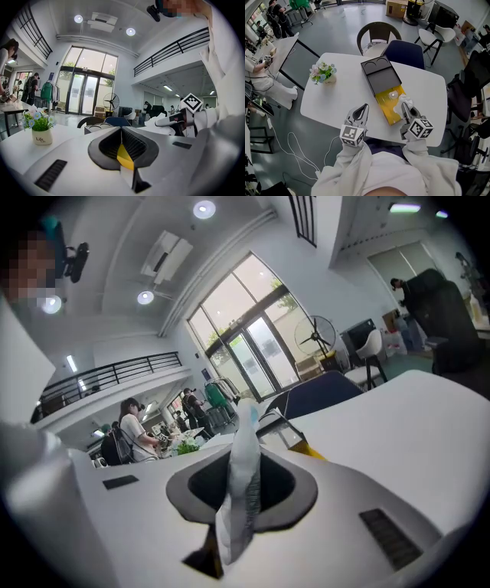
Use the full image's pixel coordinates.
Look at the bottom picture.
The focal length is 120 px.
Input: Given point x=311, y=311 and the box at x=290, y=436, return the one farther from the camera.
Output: Point x=311, y=311
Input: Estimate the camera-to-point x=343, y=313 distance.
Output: 6.4 ft
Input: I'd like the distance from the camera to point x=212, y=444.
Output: 2.2 ft
